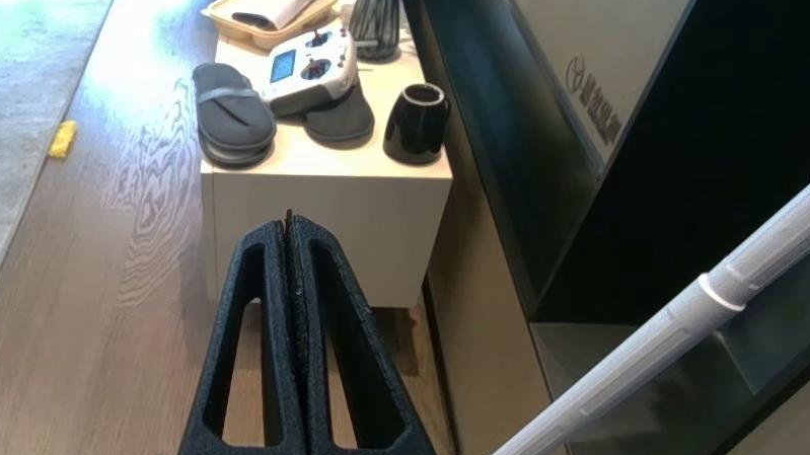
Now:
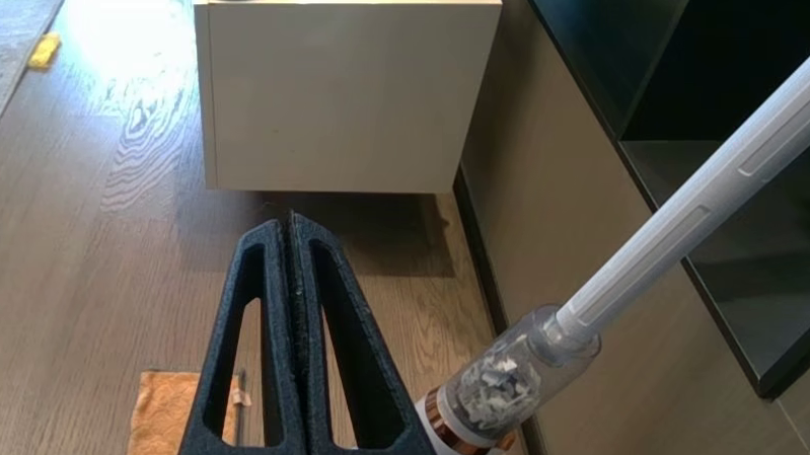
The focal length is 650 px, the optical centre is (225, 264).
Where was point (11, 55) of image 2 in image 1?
[33, 144]
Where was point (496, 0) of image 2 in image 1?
[447, 174]
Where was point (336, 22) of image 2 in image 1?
[317, 186]
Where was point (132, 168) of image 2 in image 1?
[143, 264]
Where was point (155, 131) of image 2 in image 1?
[163, 226]
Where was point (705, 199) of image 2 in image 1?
[565, 412]
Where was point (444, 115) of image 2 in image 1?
[408, 250]
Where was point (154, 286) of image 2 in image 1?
[163, 382]
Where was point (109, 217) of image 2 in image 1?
[124, 313]
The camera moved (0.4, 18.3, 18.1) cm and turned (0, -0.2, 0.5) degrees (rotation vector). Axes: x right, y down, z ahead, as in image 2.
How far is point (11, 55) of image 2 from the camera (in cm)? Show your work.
In image 1: (33, 144)
Lens distortion: small
Without the rotation = (33, 144) rotated by (0, 0.2, -0.5) degrees = (34, 146)
Shift in y = 146 − 55 = 91 px
Pixels from centre = 146 − 264 = -118 px
Depth = (focal length × move down − pixels from centre × move ahead) / shift = (650 × 18.3 − (-118) × 18.1) / 91 = (11895 − (-2135.8)) / 91 = 14030.8 / 91 = 154.2 cm
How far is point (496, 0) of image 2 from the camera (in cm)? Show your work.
In image 1: (447, 174)
Lens distortion: small
Without the rotation = (447, 174) rotated by (0, 0.2, -0.5) degrees = (449, 172)
Shift in y = 172 − 0 = 172 px
Pixels from centre = 172 − 264 = -92 px
Depth = (focal length × move down − pixels from centre × move ahead) / shift = (650 × 18.3 − (-92) × 18.1) / 172 = (11895 − (-1665.2)) / 172 = 13560.2 / 172 = 78.8 cm
